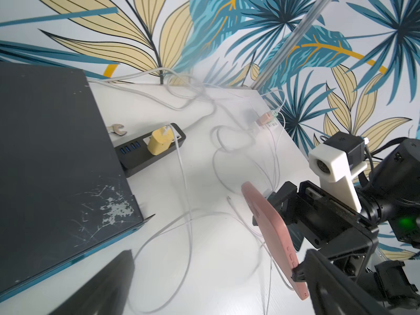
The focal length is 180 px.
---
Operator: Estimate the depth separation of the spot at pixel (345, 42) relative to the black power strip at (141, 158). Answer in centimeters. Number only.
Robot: 28.7
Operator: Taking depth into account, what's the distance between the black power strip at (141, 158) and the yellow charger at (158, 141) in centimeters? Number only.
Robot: 4.7
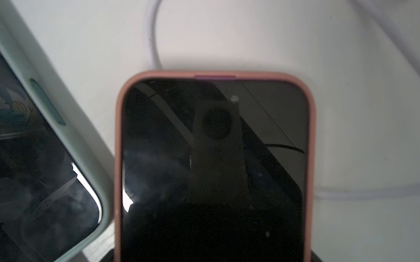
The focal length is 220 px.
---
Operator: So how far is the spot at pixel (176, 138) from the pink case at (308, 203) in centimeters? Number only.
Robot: 5.4
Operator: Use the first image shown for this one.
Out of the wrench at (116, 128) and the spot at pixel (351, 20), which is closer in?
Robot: wrench at (116, 128)
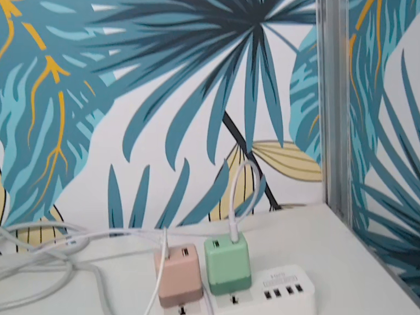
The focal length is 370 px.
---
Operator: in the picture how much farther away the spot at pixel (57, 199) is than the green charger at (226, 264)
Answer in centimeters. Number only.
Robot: 21.6
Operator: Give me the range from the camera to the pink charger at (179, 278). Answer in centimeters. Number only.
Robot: 34.7
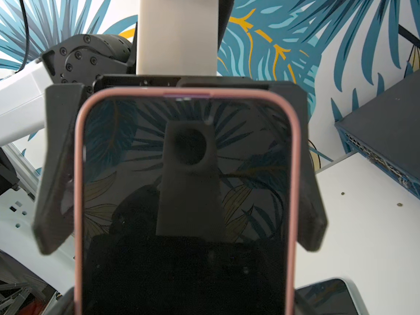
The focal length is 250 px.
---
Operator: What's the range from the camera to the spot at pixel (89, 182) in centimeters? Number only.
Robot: 7.7
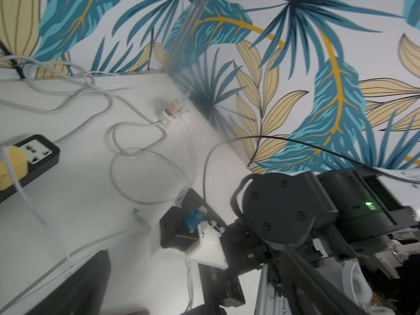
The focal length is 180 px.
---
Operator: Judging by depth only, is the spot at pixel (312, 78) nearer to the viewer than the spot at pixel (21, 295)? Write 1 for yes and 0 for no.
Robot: 0
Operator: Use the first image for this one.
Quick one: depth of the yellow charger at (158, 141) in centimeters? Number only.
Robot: 32.7
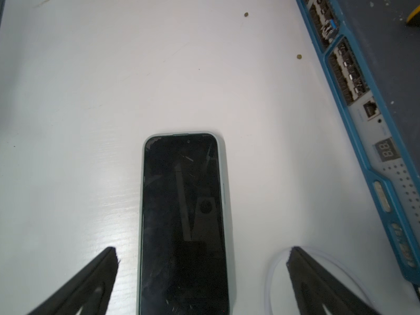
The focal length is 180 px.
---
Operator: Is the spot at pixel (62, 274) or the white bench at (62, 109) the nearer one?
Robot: spot at pixel (62, 274)
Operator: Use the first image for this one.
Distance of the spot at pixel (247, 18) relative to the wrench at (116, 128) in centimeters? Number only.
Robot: 49.4
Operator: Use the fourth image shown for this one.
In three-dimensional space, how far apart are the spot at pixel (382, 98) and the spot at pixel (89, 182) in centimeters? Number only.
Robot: 60.9
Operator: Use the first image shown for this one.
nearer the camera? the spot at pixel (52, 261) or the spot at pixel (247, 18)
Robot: spot at pixel (52, 261)
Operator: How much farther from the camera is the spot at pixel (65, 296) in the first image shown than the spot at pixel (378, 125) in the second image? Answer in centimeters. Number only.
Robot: 13.0
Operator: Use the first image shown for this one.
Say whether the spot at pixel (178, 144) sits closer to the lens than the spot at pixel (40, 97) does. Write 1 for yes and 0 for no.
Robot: 0
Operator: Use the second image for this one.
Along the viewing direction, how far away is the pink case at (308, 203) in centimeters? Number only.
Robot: 8.3
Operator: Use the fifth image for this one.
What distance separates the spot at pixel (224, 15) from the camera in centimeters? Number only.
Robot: 65.6
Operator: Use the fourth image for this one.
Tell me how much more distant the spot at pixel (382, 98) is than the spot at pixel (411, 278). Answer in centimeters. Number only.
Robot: 22.7
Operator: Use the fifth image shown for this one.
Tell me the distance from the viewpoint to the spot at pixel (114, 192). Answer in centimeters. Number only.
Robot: 35.0
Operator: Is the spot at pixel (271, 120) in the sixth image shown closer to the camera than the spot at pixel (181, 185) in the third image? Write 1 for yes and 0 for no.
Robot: 1
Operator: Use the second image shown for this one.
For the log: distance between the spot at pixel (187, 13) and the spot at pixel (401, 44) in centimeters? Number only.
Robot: 9.4
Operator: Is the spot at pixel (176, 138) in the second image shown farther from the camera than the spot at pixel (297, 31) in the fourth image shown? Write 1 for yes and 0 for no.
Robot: 0
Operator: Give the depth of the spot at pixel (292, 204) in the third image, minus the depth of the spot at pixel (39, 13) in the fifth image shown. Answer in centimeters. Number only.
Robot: 30.8
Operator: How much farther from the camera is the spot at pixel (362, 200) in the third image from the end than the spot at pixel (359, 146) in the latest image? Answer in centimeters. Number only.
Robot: 25.5
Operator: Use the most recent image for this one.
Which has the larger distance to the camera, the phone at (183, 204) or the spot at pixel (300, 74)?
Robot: spot at pixel (300, 74)
